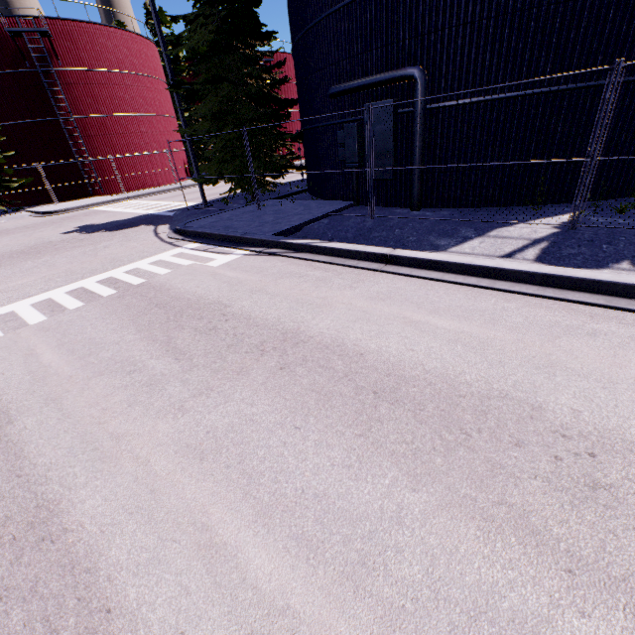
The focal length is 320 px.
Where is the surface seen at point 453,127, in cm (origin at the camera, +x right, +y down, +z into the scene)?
(408, -568, 949)

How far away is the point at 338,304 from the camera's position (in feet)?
18.6

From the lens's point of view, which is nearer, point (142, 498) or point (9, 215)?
point (142, 498)

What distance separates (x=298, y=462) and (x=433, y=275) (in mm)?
4557

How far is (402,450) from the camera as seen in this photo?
296cm

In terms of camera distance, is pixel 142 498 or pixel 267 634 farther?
pixel 142 498

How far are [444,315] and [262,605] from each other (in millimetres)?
4193

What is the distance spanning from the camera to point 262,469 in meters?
2.94

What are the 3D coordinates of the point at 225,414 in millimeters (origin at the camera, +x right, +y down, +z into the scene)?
(-1042, 1099, 3605)

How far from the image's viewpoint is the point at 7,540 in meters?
2.62

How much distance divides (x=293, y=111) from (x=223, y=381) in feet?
158

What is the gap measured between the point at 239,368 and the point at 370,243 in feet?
20.4

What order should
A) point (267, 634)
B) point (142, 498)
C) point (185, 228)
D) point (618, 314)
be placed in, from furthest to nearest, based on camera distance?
point (185, 228) > point (618, 314) > point (142, 498) > point (267, 634)

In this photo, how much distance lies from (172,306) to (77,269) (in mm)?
5274

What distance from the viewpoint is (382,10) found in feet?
30.3

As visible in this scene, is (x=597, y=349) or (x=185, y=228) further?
(x=185, y=228)

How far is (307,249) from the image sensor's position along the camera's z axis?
826 centimetres

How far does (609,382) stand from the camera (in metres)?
3.41

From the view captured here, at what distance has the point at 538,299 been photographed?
5090mm

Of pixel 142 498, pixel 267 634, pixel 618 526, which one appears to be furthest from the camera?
pixel 142 498

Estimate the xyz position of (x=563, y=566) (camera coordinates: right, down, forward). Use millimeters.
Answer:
(1612, 1631, 2084)

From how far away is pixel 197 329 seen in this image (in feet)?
17.7

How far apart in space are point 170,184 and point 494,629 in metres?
38.1
